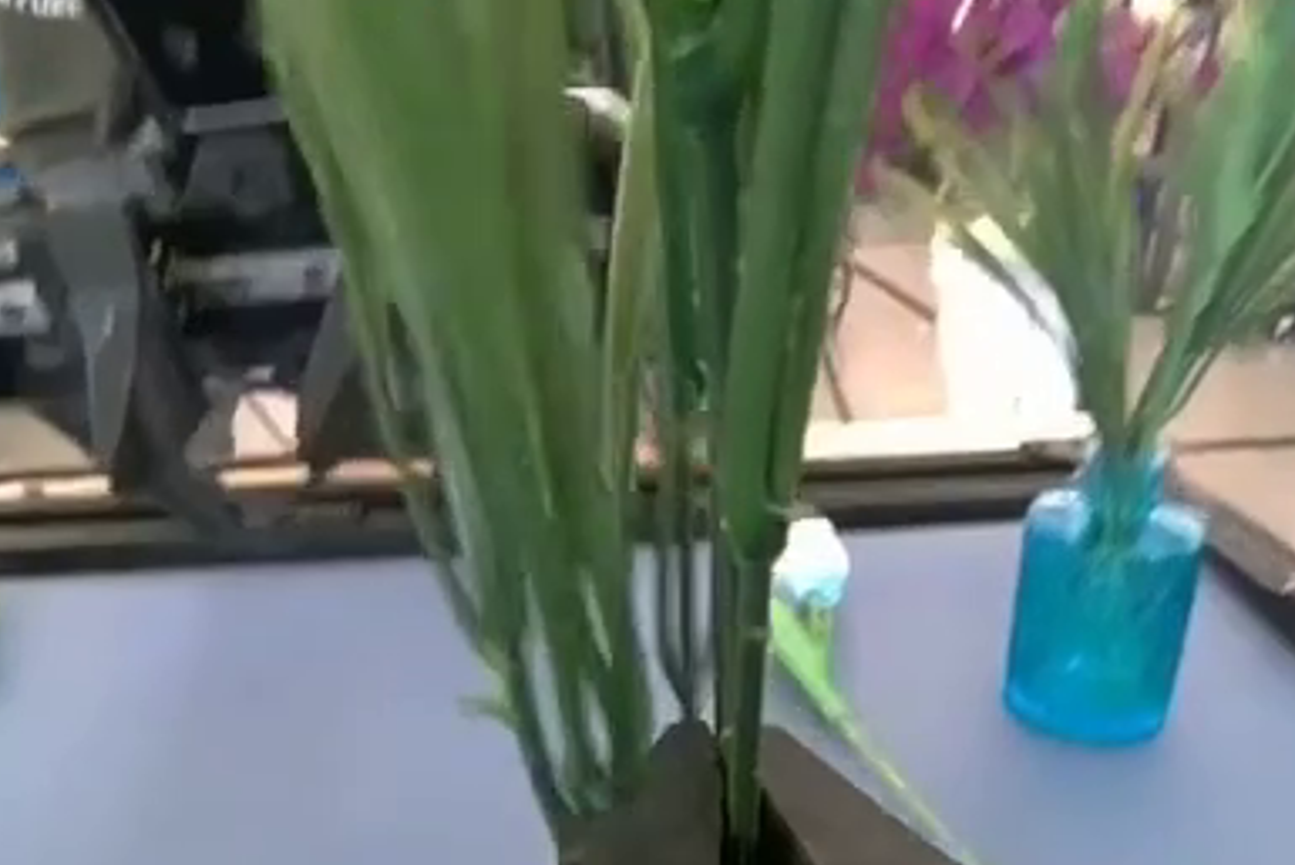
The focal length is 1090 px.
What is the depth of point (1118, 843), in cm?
37.1
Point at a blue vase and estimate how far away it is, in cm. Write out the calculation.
Position in the image: (1108, 570)
Edges: (1088, 743), (1123, 456)
Apparent span = sqrt((1123 - 1088)^2 + (743 - 456)^2) = 289 px
Actual span: about 11.1 cm
Distance = focal length * actual span / apparent span = 1090 * 11.1 / 289 = 41.9 cm
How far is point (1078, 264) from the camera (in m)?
0.354
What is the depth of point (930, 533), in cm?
59.2
